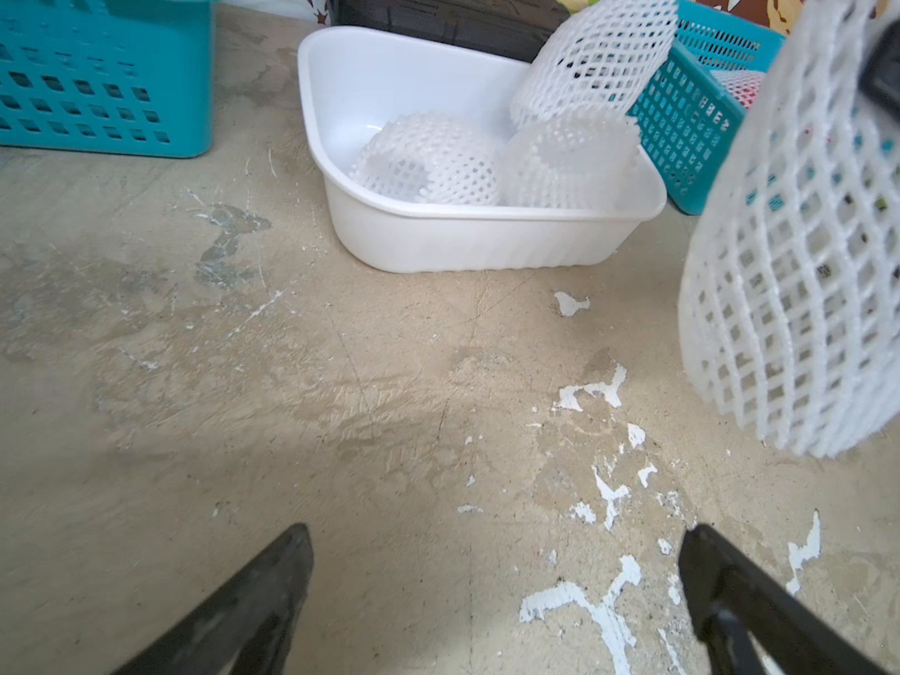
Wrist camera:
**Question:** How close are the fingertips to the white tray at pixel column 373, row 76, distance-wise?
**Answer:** 29.9 centimetres

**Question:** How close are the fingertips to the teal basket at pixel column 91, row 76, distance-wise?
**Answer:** 26.7 centimetres

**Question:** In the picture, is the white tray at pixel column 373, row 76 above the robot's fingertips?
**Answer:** yes

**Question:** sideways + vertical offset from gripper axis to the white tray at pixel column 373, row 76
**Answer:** left: 9.1 centimetres, up: 12.0 centimetres

